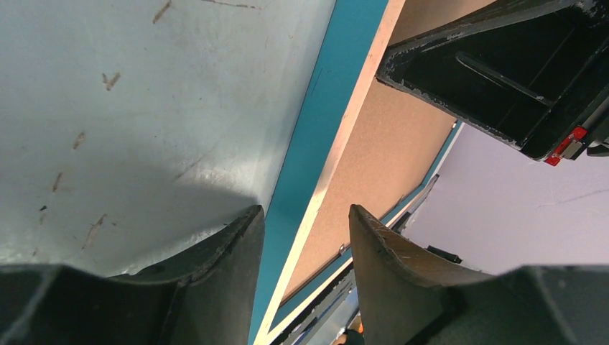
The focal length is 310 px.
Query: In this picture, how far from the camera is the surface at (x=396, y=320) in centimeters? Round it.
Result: 7 cm
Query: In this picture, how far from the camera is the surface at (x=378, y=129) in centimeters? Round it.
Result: 22 cm
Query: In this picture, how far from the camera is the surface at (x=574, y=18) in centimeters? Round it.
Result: 13 cm
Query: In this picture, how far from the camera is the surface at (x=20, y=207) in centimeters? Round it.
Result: 7 cm
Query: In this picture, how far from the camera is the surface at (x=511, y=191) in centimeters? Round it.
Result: 74 cm
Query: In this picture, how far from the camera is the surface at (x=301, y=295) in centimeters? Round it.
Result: 25 cm
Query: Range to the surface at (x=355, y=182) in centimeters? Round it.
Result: 24 cm
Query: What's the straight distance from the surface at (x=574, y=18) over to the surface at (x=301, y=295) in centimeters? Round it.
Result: 24 cm
